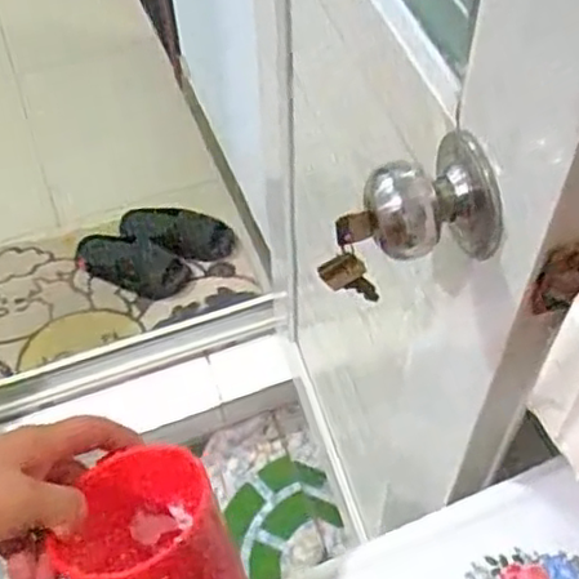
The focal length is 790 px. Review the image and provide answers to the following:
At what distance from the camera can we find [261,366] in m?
1.345

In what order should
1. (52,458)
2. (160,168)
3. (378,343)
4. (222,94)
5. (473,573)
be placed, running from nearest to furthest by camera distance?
(52,458), (473,573), (378,343), (222,94), (160,168)

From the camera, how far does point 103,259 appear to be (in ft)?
5.374

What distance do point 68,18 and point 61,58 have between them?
99mm

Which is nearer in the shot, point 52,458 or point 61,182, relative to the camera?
point 52,458

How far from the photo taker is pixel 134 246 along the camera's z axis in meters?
1.649

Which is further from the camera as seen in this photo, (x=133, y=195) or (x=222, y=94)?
(x=133, y=195)

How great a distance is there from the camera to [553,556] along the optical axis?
1.683 ft

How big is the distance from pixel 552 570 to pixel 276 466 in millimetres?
856

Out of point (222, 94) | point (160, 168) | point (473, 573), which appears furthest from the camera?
point (160, 168)

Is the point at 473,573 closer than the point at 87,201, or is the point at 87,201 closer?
the point at 473,573

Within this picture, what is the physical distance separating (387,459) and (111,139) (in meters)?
0.974

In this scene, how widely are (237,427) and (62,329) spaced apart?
459 mm

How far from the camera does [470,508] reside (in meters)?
0.530

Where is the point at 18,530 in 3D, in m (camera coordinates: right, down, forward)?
(-0.131, 0.116, 0.392)

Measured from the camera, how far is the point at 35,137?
184.7 centimetres

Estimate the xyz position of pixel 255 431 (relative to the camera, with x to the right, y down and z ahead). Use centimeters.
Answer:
(-5.6, 23.8, 135.2)

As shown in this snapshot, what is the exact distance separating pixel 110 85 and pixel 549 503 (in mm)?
1475

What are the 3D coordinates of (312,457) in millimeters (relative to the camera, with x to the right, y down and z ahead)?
(39, 276, 1324)

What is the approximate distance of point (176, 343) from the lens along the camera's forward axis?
53.38 inches

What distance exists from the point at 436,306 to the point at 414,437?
216 millimetres

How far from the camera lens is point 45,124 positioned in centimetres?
182.8

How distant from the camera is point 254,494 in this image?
1.306 metres
